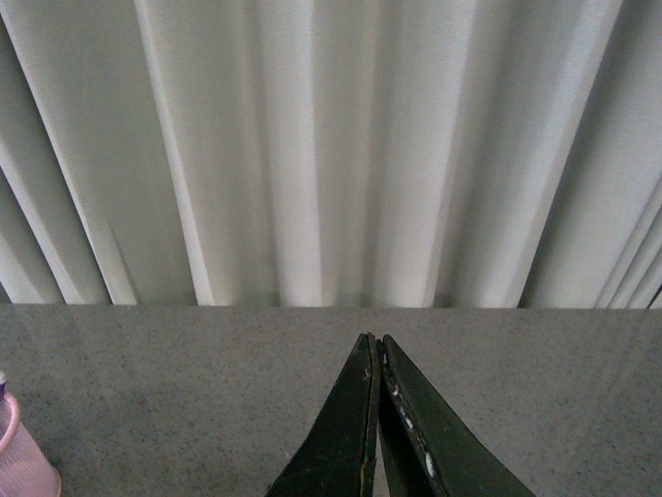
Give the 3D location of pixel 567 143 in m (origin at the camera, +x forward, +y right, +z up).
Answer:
(0.434, 0.250, 0.117)

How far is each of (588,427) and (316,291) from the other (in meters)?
0.34

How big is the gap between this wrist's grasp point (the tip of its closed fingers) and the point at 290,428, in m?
0.34

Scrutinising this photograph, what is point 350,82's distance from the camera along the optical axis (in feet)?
1.44

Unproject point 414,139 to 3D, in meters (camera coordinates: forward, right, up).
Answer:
(0.449, 0.090, 0.124)

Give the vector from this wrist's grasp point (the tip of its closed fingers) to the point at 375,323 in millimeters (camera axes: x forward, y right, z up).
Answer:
(447, 51, -70)

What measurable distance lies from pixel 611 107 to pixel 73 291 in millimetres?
683

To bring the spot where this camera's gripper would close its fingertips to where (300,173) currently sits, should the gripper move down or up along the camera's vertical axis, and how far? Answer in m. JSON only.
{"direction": "up", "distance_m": 0.112}

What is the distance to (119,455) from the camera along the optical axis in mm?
379

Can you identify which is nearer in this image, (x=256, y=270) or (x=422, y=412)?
(x=422, y=412)

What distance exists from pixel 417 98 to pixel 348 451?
0.42 metres

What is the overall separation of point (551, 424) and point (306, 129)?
38.7cm

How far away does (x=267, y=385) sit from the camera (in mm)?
452

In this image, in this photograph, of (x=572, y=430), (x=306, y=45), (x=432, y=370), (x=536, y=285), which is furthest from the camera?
(x=536, y=285)

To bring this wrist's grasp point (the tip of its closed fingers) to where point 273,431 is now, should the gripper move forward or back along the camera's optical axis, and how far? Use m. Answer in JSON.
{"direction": "forward", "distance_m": 0.299}

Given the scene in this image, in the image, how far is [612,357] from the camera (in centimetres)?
48.8

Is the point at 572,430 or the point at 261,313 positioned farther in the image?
the point at 261,313

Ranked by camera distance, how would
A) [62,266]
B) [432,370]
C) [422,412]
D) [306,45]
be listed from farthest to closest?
[62,266] > [432,370] > [306,45] > [422,412]

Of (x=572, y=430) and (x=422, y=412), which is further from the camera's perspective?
(x=572, y=430)

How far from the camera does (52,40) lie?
0.38 metres

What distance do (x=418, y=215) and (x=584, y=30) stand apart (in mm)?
234

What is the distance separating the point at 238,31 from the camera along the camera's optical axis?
0.43 meters

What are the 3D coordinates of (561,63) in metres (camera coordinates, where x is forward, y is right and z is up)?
(0.388, 0.219, 0.181)

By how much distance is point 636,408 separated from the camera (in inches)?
16.76

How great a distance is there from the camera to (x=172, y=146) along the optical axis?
0.42 metres

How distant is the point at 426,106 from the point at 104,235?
15.79 inches

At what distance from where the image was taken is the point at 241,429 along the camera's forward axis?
1.322 ft
